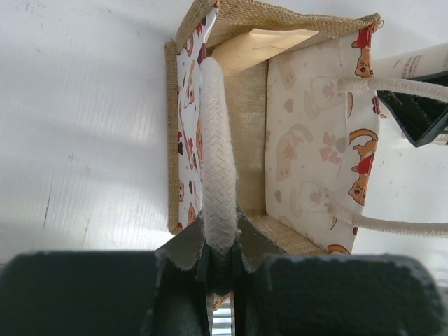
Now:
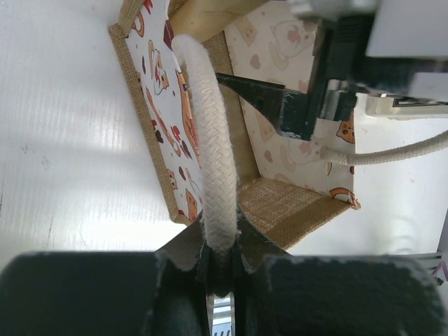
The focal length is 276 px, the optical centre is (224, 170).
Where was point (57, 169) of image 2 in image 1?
[96, 176]
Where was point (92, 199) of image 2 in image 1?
[124, 204]
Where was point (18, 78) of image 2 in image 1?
[71, 95]
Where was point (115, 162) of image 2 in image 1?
[147, 172]
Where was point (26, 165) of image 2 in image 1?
[71, 171]
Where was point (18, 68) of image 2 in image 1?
[71, 87]
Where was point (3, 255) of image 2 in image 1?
[47, 247]
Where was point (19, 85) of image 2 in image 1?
[71, 102]
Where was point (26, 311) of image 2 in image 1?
on the gripper
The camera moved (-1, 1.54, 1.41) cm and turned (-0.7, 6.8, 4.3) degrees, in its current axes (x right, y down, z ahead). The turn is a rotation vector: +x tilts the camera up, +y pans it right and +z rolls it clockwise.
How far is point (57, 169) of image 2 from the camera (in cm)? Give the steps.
Match in image 1: (96, 176)
Lens distortion: small
Without the rotation = (96, 176) rotated by (0.7, -6.8, -4.3) degrees = (55, 184)
Shift in y = 184 - 169 = 15 px
Pixels from centre = 184 - 170 = 14 px
Depth = (focal length · move down - pixels from centre · move ahead) / shift = (276 · 1.54 - 14 · 1.41) / 15 = (425.04 - 19.74) / 15 = 405.3 / 15 = 27.0 cm
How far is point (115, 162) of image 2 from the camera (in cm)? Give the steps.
Match in image 1: (147, 172)
Lens distortion: small
Without the rotation = (147, 172) rotated by (0.7, -6.8, -4.3) degrees = (111, 176)
Shift in y = 176 - 162 = 14 px
Pixels from centre = 176 - 170 = 6 px
Depth = (focal length · move down - pixels from centre · move ahead) / shift = (276 · 1.54 - 6 · 1.41) / 14 = (425.04 - 8.46) / 14 = 416.58 / 14 = 29.8 cm
